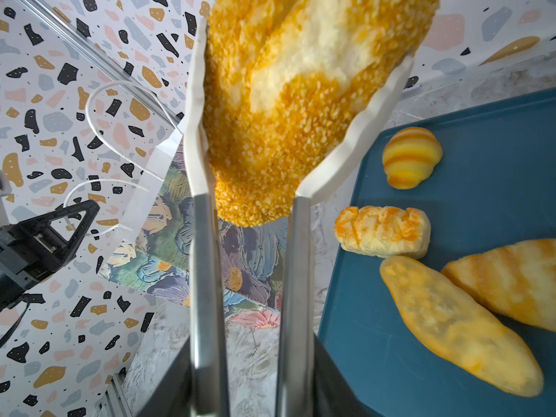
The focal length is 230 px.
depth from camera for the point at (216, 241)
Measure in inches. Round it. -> 3
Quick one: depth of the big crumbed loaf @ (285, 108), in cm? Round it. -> 9
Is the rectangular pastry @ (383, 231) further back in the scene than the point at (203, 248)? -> Yes.
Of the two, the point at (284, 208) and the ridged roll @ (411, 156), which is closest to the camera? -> point at (284, 208)
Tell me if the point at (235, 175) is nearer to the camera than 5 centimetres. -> No.
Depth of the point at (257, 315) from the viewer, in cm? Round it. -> 36
